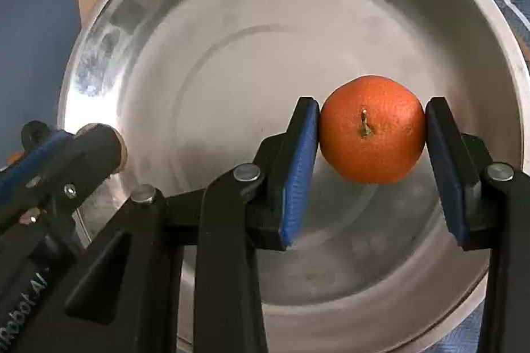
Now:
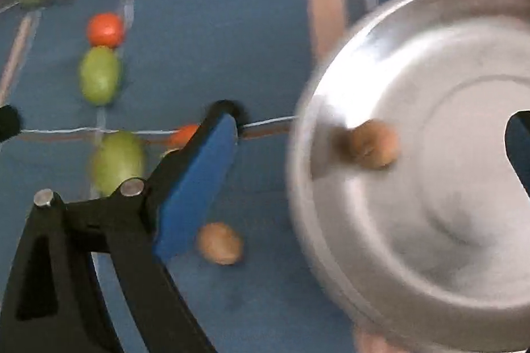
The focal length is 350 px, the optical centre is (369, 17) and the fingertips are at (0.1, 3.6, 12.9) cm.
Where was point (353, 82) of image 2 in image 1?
[102, 81]
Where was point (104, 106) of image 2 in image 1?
out of view
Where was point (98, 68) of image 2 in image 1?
out of view
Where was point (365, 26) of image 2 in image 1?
[92, 19]
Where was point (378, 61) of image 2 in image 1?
[124, 49]
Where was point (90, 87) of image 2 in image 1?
out of view
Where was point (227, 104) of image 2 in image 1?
[32, 126]
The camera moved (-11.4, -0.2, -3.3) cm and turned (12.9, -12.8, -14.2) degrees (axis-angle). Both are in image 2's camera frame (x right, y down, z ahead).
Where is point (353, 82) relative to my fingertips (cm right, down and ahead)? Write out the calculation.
Same point in image 1: (102, 81)
Lens distortion: too large to triangulate
Depth by eye ≈ 21.3 cm
Right of the camera = (x - centre x) · depth / focal length = (353 - 369) · 21.3 / 350 = -1.0 cm
Down from the camera = (y - centre y) · depth / focal length = (82 - 17) · 21.3 / 350 = 4.0 cm
From the fingertips = (right, down, depth) - fingertips = (-1.0, 4.0, 21.3) - (0.1, 3.6, 12.9) = (-1.1, 0.4, 8.4) cm
Would closing now pinch that exact spot? no
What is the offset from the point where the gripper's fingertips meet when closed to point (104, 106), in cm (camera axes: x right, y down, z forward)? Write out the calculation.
Same point in image 1: out of view, so can't triangulate
Depth by eye ≈ 23.2 cm
Right of the camera ≈ -22.9 cm
Down from the camera ≈ 7.8 cm
From the fingertips = (right, down, depth) - fingertips = (-22.9, 7.8, 23.2) - (0.1, 3.6, 12.9) = (-23.0, 4.2, 10.3) cm
Would closing now pinch that exact spot? no
